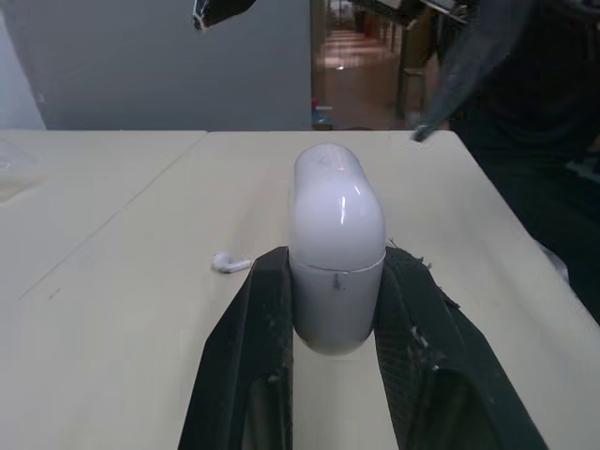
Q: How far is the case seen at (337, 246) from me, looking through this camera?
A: 2.8in
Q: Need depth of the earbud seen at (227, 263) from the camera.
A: 11.1in
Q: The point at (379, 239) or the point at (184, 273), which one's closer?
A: The point at (379, 239)
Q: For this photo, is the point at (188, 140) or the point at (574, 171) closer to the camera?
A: The point at (188, 140)
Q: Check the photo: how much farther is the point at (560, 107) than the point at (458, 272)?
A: 23.8in
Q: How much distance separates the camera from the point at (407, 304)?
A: 2.6in
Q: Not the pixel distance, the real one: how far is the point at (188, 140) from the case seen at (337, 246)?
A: 20.9in
